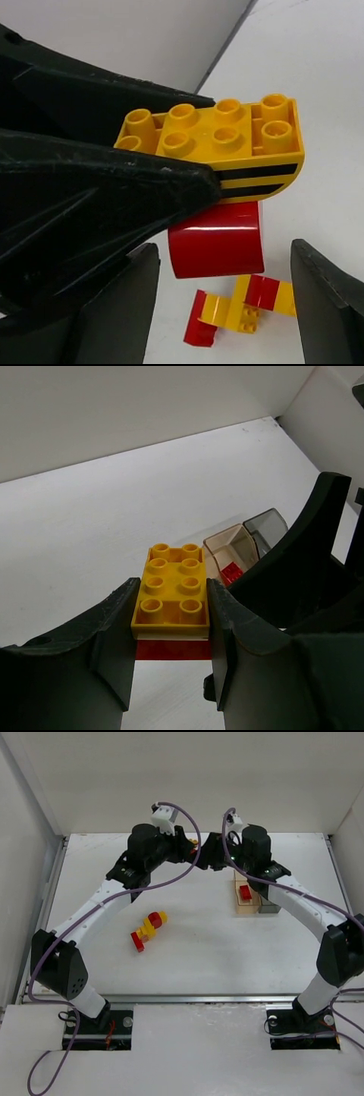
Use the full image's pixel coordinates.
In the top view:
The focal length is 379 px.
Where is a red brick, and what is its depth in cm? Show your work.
Location: (215, 240)
Opposite edges: (168, 244), (259, 237)
Size in the image = sqrt((259 - 168)^2 + (244 - 237)^2) = 91 px
Actual size ≈ 3.1 cm
Distance from the camera = focal length * actual size / size in the image = 379 * 3.1 / 91 = 12.9 cm
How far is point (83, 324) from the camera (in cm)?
7.8
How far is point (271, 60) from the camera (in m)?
0.581
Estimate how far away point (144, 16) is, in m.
0.658
